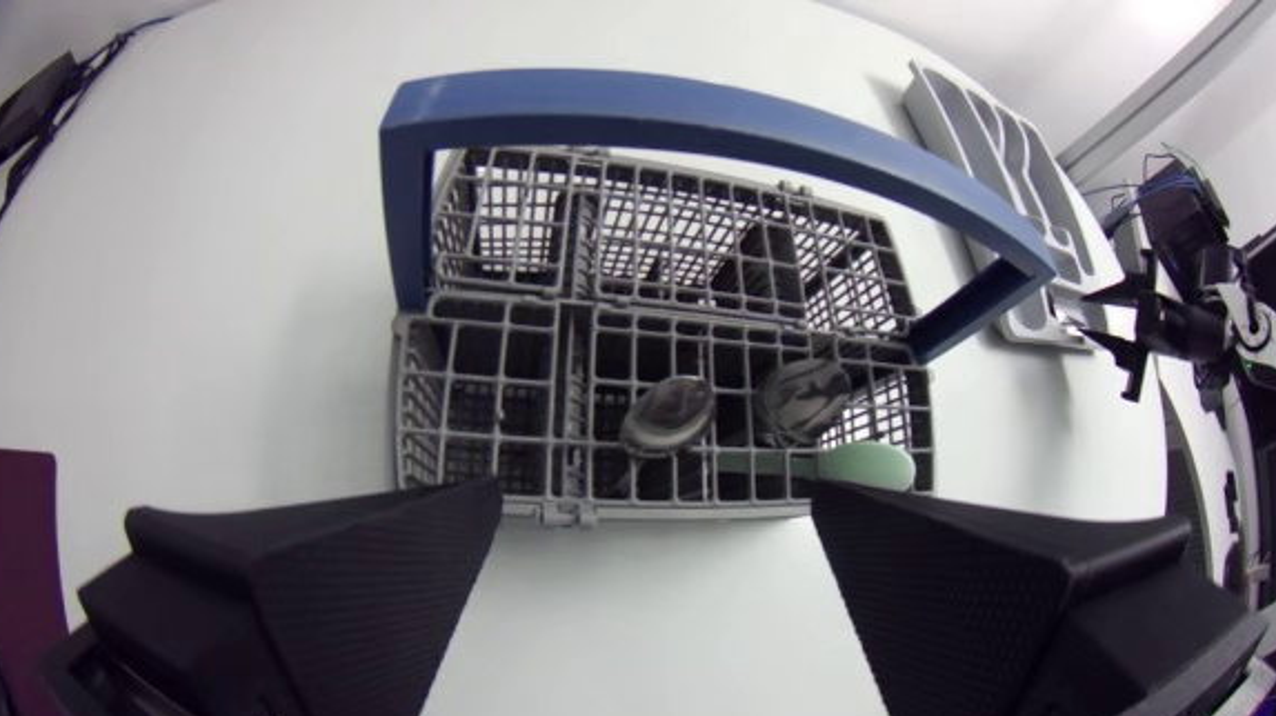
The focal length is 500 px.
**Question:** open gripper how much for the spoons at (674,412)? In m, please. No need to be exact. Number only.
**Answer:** 0.03

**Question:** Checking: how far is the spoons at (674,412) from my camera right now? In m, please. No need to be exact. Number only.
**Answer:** 0.15

